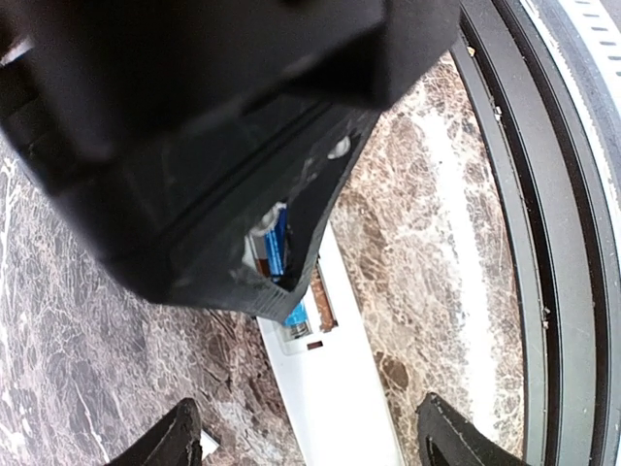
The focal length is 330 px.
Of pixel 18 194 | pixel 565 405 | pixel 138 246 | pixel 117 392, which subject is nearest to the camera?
pixel 138 246

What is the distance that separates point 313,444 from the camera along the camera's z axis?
4.74 inches

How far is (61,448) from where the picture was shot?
159mm

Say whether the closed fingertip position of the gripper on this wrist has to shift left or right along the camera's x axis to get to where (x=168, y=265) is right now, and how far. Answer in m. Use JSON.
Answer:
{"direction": "left", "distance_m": 0.016}

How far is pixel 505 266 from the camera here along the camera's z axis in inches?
4.71

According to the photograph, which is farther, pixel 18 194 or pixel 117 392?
pixel 18 194

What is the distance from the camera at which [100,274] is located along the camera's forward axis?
0.163 meters

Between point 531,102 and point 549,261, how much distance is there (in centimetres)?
7.5

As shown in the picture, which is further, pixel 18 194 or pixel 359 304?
pixel 18 194

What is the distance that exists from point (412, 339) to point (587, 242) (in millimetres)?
92

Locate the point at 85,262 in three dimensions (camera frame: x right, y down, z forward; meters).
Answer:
(-0.128, 0.017, 0.167)

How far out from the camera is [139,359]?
151 mm

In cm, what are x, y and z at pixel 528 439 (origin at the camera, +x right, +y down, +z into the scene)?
(10.1, 9.1, 10.5)

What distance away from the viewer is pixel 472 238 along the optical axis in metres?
0.124

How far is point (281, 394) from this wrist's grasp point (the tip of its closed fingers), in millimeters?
36

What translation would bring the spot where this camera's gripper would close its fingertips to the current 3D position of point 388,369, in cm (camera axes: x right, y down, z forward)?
(3.3, 0.1, 3.3)

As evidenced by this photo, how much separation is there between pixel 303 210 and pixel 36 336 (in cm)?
21.9

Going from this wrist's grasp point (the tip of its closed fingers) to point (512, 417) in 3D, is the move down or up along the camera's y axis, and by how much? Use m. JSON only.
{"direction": "down", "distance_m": 0.025}

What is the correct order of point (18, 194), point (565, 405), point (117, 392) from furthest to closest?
point (18, 194) → point (117, 392) → point (565, 405)

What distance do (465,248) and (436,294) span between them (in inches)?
0.88

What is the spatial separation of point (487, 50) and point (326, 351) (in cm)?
16.0

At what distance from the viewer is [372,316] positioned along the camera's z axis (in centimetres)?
12.9

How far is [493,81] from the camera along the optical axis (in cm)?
13.0

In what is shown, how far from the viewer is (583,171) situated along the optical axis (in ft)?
0.373

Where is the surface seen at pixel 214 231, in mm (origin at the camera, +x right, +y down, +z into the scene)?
(-10, 0, 36)

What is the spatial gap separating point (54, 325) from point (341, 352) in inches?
7.17
